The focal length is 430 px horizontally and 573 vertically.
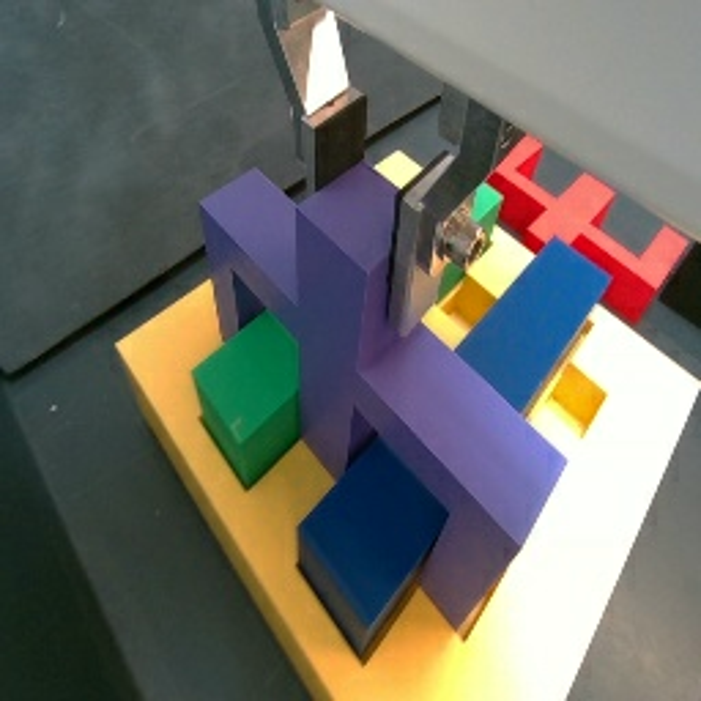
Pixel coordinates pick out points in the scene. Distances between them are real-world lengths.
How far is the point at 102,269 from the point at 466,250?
0.909ft

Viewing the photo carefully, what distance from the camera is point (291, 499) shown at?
0.191m

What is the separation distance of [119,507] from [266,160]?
23.8cm

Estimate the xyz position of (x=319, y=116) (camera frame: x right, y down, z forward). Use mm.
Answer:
(-7, -53, 128)

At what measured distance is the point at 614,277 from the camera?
33.3 centimetres

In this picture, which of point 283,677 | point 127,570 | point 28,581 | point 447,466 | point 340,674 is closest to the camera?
point 447,466

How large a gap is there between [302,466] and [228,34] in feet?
0.939

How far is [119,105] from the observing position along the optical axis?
0.303 metres

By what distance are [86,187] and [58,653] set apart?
8.80 inches

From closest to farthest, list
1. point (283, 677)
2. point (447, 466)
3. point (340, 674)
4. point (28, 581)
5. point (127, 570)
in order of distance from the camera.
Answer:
point (447, 466) < point (340, 674) < point (28, 581) < point (283, 677) < point (127, 570)

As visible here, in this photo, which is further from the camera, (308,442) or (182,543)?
(182,543)

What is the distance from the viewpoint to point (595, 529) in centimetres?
19.2

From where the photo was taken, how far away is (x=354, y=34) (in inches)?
16.48

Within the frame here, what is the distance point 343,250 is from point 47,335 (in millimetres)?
252

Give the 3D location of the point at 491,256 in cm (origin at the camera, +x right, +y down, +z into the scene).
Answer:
(9.8, -4.8, 28.2)

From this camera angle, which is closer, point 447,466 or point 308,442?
point 447,466

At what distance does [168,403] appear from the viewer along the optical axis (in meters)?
0.212

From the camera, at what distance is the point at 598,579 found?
0.181m

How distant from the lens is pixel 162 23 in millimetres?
318

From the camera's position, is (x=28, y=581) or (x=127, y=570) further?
(x=127, y=570)

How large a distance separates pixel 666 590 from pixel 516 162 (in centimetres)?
27.5

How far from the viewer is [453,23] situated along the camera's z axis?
6.4cm

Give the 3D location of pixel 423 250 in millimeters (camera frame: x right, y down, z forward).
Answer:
(22, -21, 114)
